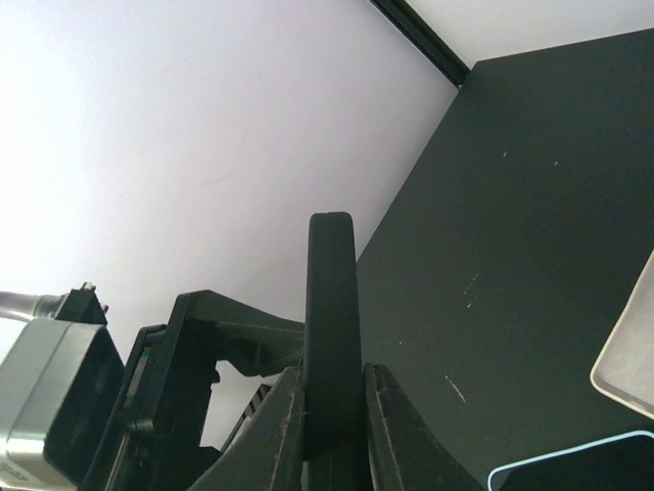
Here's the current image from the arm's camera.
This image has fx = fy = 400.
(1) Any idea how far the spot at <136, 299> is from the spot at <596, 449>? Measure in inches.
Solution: approx. 24.9 inches
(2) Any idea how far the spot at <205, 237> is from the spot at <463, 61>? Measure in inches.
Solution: approx. 22.6 inches
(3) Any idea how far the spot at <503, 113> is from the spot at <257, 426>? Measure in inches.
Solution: approx. 25.6 inches
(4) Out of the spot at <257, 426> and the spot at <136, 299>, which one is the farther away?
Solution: the spot at <136, 299>
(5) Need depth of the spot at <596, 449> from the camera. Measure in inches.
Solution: approx. 12.6 inches
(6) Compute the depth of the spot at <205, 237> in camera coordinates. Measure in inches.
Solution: approx. 26.6 inches
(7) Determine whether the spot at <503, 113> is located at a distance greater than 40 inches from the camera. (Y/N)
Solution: N
